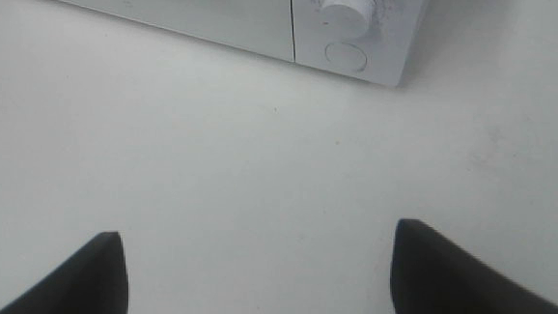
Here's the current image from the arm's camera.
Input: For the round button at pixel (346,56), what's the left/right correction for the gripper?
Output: 9 centimetres right, more or less.
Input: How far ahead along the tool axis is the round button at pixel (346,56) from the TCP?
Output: 30 centimetres in the pointing direction.
